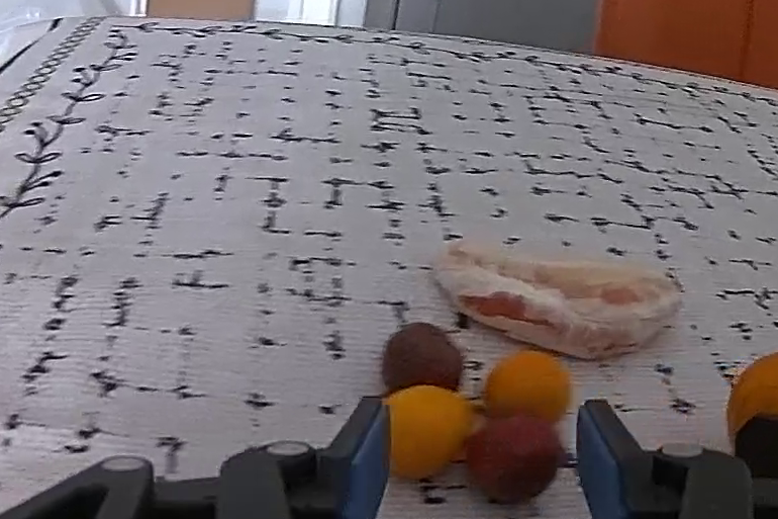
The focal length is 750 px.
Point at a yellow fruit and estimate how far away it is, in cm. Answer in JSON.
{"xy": [430, 429], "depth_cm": 18.0}
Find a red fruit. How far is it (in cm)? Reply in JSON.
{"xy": [513, 456], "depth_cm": 17.7}
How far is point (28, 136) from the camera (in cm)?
28.6
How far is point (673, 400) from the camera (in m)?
0.232
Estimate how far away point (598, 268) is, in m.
0.254
